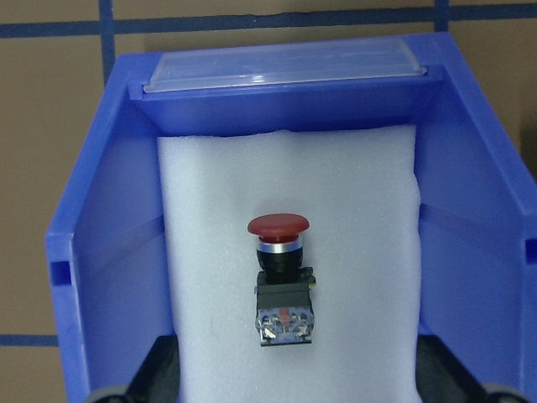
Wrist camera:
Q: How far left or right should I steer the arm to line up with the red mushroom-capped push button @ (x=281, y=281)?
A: 0.006 meters left
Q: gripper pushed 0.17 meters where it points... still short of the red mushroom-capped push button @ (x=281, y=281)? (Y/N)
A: N
